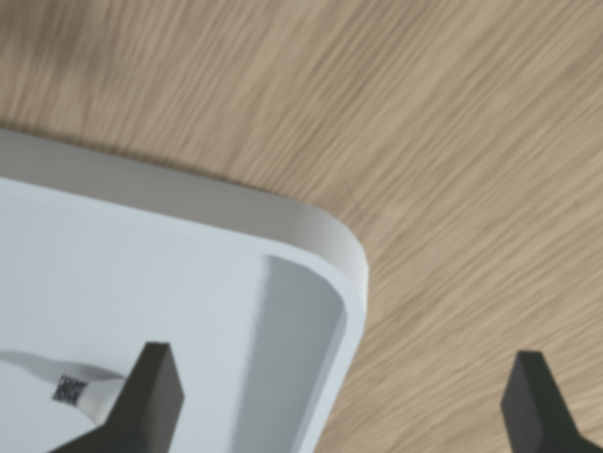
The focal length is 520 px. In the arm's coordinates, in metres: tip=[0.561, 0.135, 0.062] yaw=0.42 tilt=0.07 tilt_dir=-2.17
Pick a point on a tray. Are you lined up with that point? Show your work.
Tray: at (177, 293)
Going straight down, the gripper lands at: (359, 191)
Error right in the image ≈ -0.078 m
Error up in the image ≈ -0.059 m
Image right, in the arm's axes = (cos(yaw), sin(yaw)) = (cos(0.42), sin(0.42)) = (0.913, 0.408)
Image up, in the arm's axes = (-sin(yaw), cos(yaw)) = (-0.408, 0.913)
Move = error right × image right + error up × image up = -0.078 × (0.913, 0.408) + (-0.059) × (-0.408, 0.913) = (-0.047, -0.086) m
Goal = tip + move = (0.561, 0.135) + (-0.047, -0.086) = (0.514, 0.049) m
Distance to move = √((-0.047)² + (-0.086)²) = 0.098 m
Lined up (within 0.02 m)? 0.098 ≥ 0.02, so no
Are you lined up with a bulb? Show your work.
Bulb: at (87, 395)
Going straight down, the gripper lands at: (359, 191)
Error right in the image ≈ -0.129 m
Error up in the image ≈ -0.121 m
Image right, in the arm's axes = (cos(yaw), sin(yaw)) = (cos(0.42), sin(0.42)) = (0.913, 0.408)
Image up, in the arm's axes = (-sin(yaw), cos(yaw)) = (-0.408, 0.913)
Move = error right × image right + error up × image up = -0.129 × (0.913, 0.408) + (-0.121) × (-0.408, 0.913) = (-0.068, -0.163) m
Goal = tip + move = (0.561, 0.135) + (-0.068, -0.163) = (0.493, -0.028) m
Distance to move = √((-0.068)² + (-0.163)²) = 0.177 m
Lined up (within 0.02 m)? 0.177 ≥ 0.02, so no
